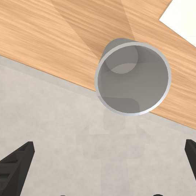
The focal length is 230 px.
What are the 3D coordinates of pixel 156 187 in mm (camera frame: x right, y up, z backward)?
(401, -612, -1522)

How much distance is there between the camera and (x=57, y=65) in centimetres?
31.0

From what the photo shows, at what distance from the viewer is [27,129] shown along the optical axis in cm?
133.4

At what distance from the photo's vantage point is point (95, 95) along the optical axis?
1.257 m

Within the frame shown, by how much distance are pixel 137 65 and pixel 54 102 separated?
3.339 feet

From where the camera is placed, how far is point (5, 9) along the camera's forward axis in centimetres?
28.2

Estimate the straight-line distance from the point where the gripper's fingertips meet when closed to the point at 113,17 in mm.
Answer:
203

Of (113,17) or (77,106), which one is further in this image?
(77,106)

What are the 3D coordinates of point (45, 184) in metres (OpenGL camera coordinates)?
(-0.340, -0.566, -1.494)

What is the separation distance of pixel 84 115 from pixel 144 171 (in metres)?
0.566

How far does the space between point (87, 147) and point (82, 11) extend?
1.180 meters

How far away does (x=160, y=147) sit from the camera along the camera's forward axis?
1396mm

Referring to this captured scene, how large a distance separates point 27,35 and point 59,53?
0.147 ft

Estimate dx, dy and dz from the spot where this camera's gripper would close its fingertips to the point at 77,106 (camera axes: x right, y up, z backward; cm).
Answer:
(-12.4, -2.1, -115.1)

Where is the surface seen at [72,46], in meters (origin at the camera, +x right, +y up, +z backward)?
(-0.034, 0.067, -0.300)

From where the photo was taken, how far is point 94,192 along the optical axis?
1527 millimetres

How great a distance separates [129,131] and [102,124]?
0.552ft

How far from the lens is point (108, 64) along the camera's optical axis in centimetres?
30.5

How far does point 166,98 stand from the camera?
33.0 centimetres

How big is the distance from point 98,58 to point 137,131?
1.098 meters

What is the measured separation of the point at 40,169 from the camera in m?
1.446
